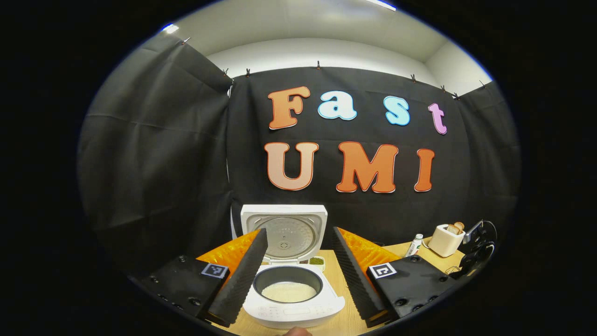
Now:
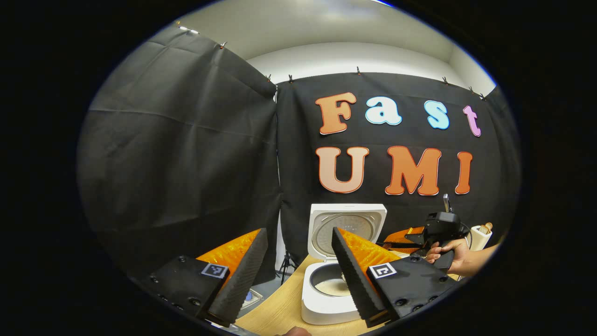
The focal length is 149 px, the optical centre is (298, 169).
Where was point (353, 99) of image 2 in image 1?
[307, 93]
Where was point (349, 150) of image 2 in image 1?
[298, 146]
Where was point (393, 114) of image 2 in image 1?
[348, 109]
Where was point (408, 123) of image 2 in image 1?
[364, 118]
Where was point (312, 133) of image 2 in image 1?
[262, 128]
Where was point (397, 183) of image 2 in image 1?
[349, 180]
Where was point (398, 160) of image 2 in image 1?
[350, 157]
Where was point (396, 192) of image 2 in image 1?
[348, 189]
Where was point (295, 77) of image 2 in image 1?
[252, 71]
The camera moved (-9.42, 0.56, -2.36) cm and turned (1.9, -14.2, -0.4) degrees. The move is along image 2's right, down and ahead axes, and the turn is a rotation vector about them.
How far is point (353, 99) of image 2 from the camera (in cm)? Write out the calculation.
Match in image 1: (307, 93)
Lens distortion: too large to triangulate
Depth ≈ 81.6 cm
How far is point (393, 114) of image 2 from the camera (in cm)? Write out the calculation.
Match in image 1: (348, 109)
Lens distortion: too large to triangulate
Depth ≈ 71.3 cm
